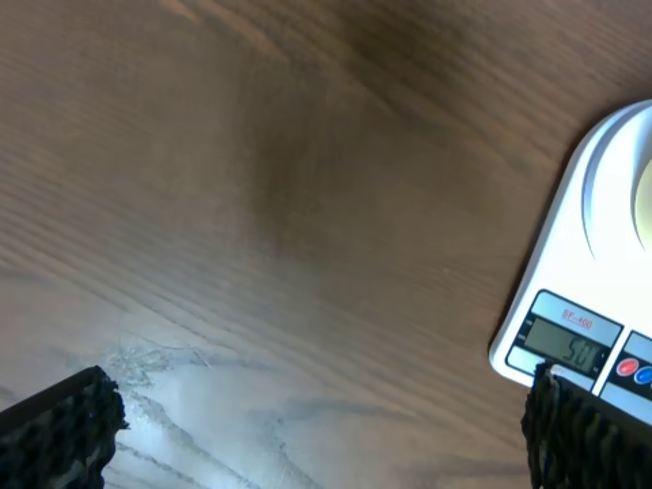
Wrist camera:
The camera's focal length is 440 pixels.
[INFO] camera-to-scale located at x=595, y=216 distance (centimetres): 27.4
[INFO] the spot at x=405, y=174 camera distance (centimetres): 28.8
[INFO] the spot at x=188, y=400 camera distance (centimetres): 26.5
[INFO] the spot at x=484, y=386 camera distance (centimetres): 29.4
